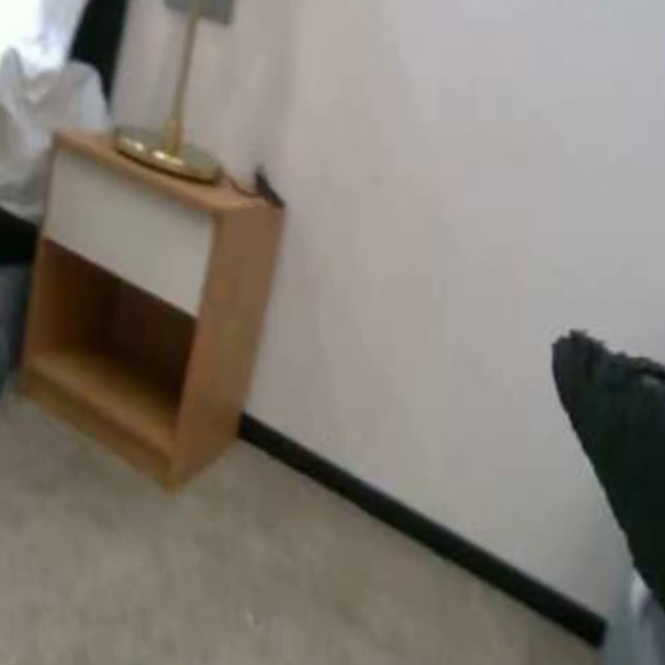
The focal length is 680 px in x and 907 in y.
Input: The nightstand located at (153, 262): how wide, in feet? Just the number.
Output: 1.6
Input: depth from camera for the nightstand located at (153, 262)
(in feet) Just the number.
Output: 4.2
